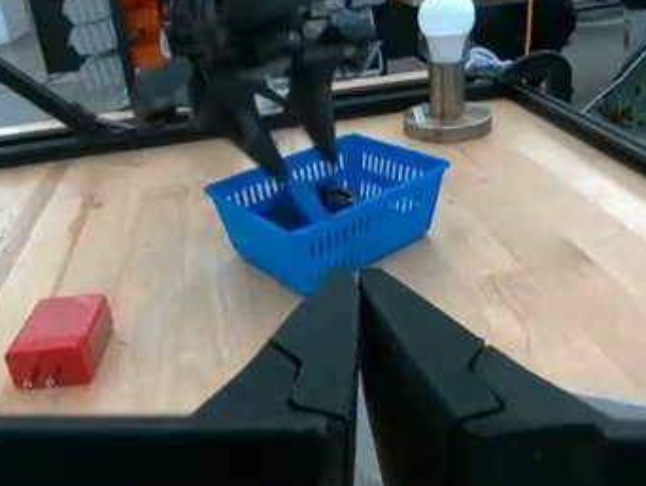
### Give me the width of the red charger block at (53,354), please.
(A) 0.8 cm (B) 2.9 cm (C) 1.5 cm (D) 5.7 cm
D

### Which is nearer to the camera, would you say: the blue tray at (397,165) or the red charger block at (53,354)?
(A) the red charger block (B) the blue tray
A

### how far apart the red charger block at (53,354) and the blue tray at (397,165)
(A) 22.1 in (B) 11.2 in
B

